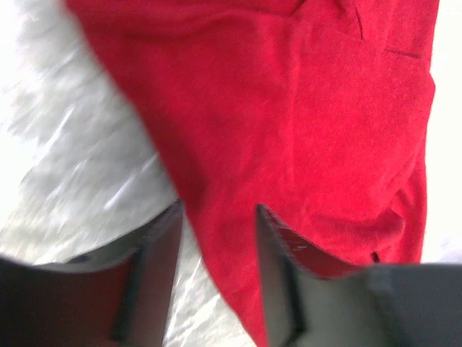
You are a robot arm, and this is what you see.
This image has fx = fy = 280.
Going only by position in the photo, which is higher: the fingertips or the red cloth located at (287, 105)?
the red cloth located at (287, 105)
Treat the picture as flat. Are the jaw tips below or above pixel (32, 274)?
above
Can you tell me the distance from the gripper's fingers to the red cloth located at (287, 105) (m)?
0.084
